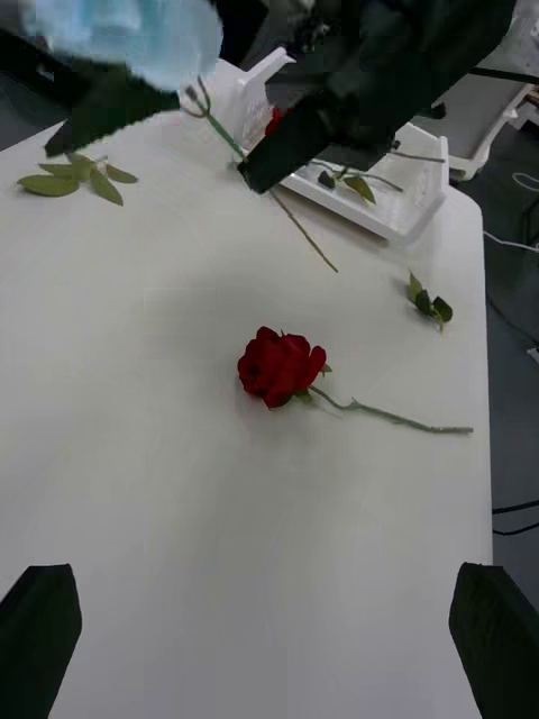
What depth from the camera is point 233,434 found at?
43.5 cm

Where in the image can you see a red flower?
(276,116)

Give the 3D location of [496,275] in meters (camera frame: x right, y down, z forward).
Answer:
(1.336, -0.489, 2.546)

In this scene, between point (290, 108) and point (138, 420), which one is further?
point (138, 420)

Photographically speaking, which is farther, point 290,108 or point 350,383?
point 350,383

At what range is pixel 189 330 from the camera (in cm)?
49.5

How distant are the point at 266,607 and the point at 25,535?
0.194 meters

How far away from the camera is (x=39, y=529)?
32.9 cm

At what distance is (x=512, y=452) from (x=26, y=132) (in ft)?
7.932

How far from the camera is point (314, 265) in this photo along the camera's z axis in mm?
651

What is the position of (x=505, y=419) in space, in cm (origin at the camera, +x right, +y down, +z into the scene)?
(99.3, 24.9, 182.1)

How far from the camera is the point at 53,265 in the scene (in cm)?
48.2

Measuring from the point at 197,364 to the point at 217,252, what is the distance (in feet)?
0.632

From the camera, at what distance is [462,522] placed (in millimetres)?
469

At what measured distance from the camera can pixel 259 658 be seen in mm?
329

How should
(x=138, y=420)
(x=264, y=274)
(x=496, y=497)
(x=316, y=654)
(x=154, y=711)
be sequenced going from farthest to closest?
(x=496, y=497)
(x=264, y=274)
(x=138, y=420)
(x=316, y=654)
(x=154, y=711)

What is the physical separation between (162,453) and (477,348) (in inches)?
19.97

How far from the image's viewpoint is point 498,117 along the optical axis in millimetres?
1908
